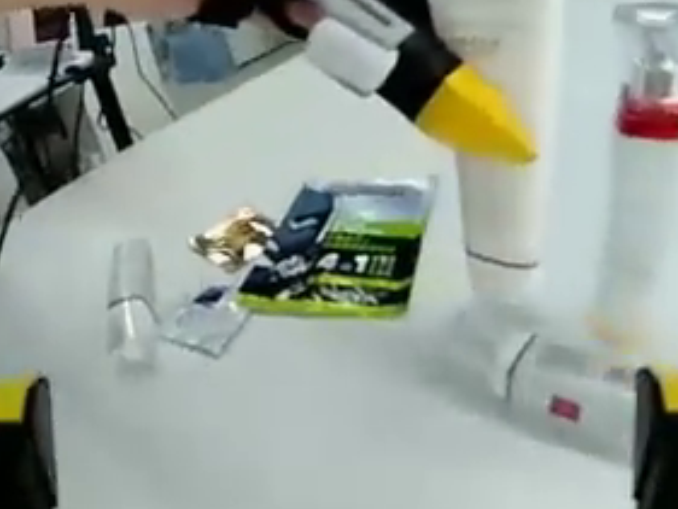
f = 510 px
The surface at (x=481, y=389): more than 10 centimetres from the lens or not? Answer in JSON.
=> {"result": true}
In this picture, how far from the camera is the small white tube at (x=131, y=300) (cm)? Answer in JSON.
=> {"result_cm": 31.4}
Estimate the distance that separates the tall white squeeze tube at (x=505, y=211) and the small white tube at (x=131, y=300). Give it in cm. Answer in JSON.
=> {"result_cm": 23.7}
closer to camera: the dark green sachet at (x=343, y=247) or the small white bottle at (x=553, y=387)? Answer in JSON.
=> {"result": "small white bottle"}
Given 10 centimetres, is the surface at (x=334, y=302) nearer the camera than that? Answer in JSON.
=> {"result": false}
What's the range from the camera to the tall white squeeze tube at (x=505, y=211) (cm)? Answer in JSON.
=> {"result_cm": 21.5}
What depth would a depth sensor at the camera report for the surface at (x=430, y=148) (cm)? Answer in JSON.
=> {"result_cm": 45.4}
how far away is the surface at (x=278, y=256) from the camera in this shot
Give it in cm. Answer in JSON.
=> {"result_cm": 36.4}
